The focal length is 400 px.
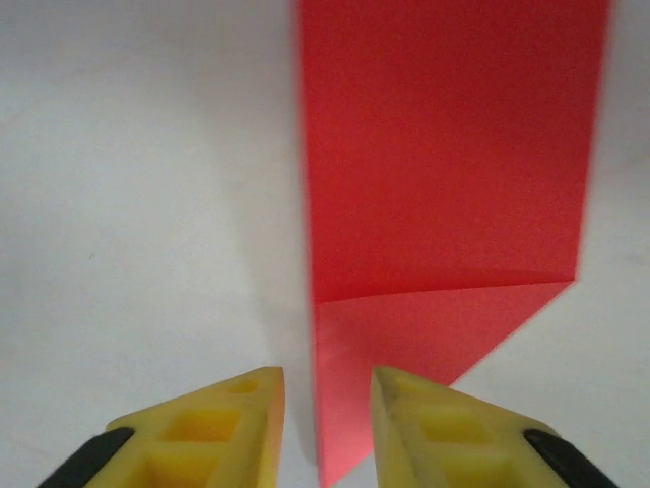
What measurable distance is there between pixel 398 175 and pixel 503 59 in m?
0.05

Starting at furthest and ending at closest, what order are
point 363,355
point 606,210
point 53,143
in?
point 53,143 > point 363,355 > point 606,210

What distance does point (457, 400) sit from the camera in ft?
0.24

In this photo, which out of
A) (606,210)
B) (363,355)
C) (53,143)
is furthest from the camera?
(53,143)

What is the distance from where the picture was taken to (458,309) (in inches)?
6.06

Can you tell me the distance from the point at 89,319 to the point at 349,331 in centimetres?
13.0

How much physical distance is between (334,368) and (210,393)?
0.10 m

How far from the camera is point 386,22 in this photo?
0.14 metres

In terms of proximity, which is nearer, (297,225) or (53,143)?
(297,225)

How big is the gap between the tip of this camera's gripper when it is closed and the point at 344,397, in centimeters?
8.2

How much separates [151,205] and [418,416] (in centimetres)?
15.1

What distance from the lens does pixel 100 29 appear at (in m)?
0.17

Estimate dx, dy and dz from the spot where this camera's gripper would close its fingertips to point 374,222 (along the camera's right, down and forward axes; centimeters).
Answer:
(1.9, -4.2, 6.3)

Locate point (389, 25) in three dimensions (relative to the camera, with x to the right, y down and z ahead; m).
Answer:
(0.024, -0.079, 0.144)

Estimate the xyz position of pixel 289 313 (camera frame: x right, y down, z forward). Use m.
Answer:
(-0.014, 0.030, 0.171)

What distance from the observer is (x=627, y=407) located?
146mm

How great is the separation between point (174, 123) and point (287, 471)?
0.16 meters

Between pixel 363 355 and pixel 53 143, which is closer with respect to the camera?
pixel 363 355

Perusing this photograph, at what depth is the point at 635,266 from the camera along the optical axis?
0.14m

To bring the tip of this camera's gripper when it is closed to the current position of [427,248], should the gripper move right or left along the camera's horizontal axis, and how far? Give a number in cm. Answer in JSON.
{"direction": "right", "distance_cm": 3.9}

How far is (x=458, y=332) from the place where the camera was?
0.15 meters

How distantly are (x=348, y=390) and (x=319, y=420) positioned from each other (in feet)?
0.07

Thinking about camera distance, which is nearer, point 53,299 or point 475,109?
point 475,109

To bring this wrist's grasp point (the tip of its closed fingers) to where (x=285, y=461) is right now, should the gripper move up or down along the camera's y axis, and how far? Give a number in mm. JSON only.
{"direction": "down", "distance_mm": 66}

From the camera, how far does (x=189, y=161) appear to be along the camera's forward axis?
0.17m

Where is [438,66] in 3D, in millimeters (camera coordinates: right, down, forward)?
(41, -64, 143)

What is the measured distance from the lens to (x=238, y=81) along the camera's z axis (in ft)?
0.53
